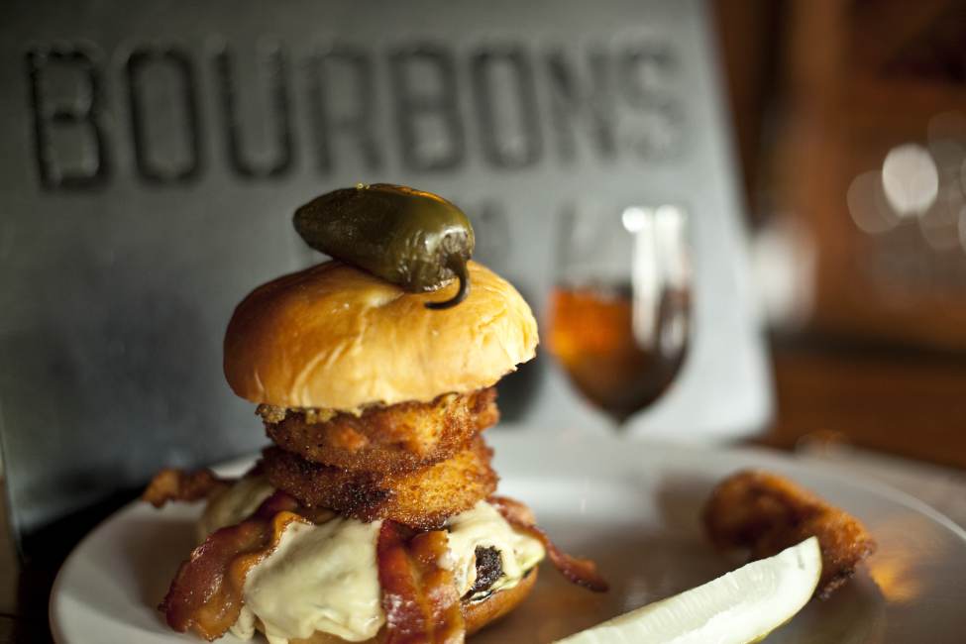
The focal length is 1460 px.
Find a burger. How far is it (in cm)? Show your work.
Position in the image: (363, 471)
Opposite edges: (303, 641), (470, 265)
Apparent span = √((470 - 303)² + (641 - 265)²) = 411 px
Actual span ≈ 13.6 cm
Depth = focal length · actual span / apparent span = 1460 · 13.6 / 411 = 48.3 cm
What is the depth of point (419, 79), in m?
0.73
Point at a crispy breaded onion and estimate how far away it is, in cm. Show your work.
Position in the image: (386, 487)
Opposite edges: (269, 482), (495, 487)
Apparent span = √((495 - 269)² + (487 - 482)²) = 226 px
Actual span ≈ 7.8 cm
Depth = focal length · actual span / apparent span = 1460 · 7.8 / 226 = 50.4 cm
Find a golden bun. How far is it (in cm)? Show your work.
Position in the image: (373, 339)
Opposite edges: (227, 348), (536, 330)
Apparent span = √((536 - 227)² + (348 - 330)²) = 310 px
Actual span ≈ 10.0 cm
Depth = focal length · actual span / apparent span = 1460 · 10.0 / 310 = 47.1 cm
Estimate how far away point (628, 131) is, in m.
0.80
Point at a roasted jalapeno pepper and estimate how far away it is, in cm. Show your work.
Position in the image: (392, 235)
Opposite edges: (295, 211), (468, 259)
Apparent span = √((468 - 295)² + (259 - 211)²) = 180 px
Actual span ≈ 5.8 cm
Depth = focal length · actual span / apparent span = 1460 · 5.8 / 180 = 47.0 cm
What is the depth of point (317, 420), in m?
0.48
